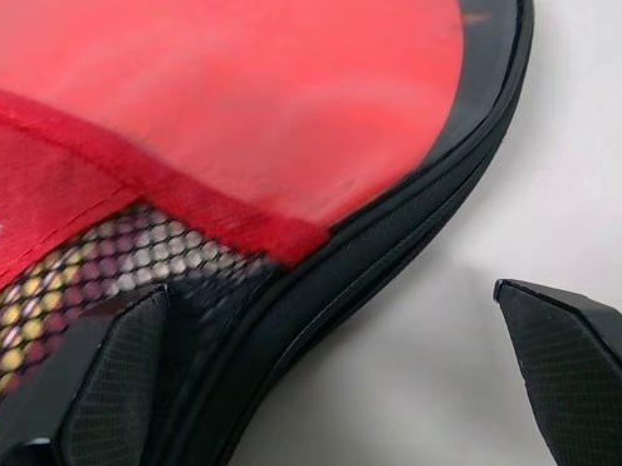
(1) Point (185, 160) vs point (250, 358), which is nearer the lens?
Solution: Point (250, 358)
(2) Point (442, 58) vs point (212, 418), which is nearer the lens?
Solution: Point (212, 418)
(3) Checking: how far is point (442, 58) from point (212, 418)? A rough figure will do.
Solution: Around 11 cm
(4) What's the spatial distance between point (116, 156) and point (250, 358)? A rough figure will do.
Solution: Around 6 cm
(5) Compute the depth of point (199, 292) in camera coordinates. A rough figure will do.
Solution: Around 10 cm
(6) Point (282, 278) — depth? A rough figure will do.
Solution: Around 10 cm
